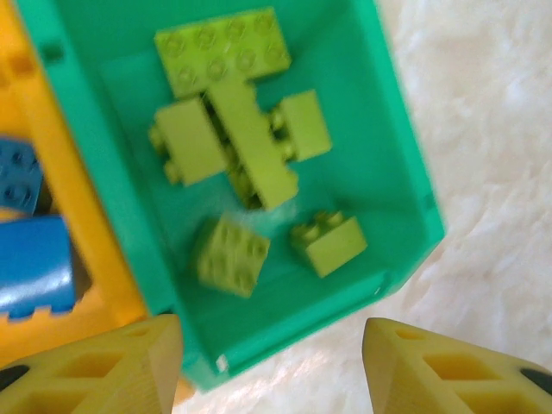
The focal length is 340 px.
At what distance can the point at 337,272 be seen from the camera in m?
0.18

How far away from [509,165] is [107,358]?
11.35 inches

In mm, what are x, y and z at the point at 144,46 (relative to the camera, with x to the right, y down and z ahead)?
(-63, -81, 167)

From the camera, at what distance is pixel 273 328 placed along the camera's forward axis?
0.517 feet

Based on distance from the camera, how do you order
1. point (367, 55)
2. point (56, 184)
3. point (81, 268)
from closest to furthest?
point (56, 184) < point (367, 55) < point (81, 268)

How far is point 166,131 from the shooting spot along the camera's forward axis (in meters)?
0.14

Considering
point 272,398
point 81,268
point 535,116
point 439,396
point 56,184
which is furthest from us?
point 535,116

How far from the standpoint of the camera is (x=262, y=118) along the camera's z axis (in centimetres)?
16.4

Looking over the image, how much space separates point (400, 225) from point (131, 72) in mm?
154

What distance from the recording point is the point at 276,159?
0.544 feet

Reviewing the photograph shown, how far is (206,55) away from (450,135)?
6.89 inches

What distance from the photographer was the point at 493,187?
0.818ft

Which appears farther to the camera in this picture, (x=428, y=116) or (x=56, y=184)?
(x=428, y=116)

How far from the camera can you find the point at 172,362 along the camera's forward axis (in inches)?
3.39

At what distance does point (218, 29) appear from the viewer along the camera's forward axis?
0.548 ft

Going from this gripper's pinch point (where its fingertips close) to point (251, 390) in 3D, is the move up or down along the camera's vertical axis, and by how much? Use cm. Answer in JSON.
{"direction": "down", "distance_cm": 7.5}

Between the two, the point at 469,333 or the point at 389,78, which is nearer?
the point at 389,78

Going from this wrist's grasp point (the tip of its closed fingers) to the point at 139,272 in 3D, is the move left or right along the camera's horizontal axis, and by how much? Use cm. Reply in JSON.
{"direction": "left", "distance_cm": 4.3}

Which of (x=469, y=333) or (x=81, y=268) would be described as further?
(x=469, y=333)

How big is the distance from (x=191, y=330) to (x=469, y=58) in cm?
25.7

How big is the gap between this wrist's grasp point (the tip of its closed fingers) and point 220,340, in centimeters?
7.5

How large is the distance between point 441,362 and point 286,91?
0.16 meters

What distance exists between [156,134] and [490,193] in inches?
9.34

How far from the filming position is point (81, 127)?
10.3cm

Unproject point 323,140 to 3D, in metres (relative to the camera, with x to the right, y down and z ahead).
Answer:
(0.028, -0.036, 0.175)

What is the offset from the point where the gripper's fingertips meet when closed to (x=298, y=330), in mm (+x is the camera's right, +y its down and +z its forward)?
(14, 27, 78)

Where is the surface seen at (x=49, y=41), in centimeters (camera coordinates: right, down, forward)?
(-6.6, -5.0, 10.0)
